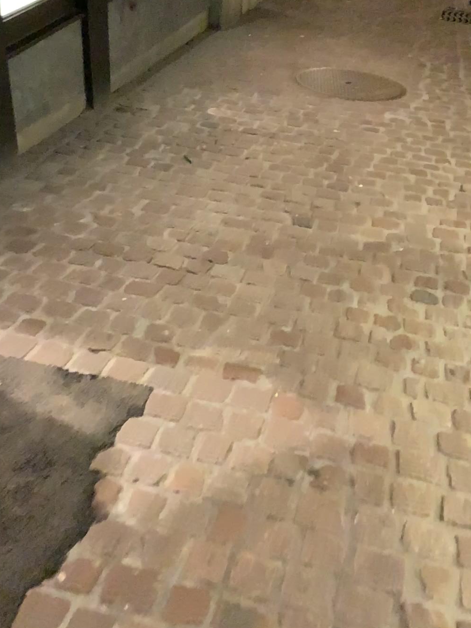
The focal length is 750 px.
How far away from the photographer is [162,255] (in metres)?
2.61

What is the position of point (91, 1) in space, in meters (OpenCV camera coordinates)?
(-0.70, -1.52, 3.60)

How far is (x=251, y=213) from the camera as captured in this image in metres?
2.98

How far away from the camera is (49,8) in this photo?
11.0ft

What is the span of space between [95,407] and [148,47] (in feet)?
10.9

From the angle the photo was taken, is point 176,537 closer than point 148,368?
Yes

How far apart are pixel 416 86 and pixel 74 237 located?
9.93 ft

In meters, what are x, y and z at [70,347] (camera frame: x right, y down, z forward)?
(-0.46, 0.09, 2.08)

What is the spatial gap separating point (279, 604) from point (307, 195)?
2060mm

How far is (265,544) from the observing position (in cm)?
156

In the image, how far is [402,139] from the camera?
3.93m

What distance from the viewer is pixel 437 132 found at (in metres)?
4.09

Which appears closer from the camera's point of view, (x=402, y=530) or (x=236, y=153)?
(x=402, y=530)

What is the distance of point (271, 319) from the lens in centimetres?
232

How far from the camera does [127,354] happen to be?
2.08 m

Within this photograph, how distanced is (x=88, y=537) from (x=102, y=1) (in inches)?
120

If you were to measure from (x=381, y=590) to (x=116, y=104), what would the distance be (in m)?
3.17

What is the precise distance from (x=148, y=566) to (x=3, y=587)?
0.92ft

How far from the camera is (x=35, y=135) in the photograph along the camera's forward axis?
3409mm

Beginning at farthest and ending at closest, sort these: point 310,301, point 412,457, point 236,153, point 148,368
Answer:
1. point 236,153
2. point 310,301
3. point 148,368
4. point 412,457

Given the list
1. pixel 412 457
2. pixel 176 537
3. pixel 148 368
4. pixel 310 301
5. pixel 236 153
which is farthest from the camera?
pixel 236 153

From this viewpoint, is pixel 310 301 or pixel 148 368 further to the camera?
pixel 310 301

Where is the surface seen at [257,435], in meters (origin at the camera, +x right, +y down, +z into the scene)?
(0.05, 0.30, 1.85)
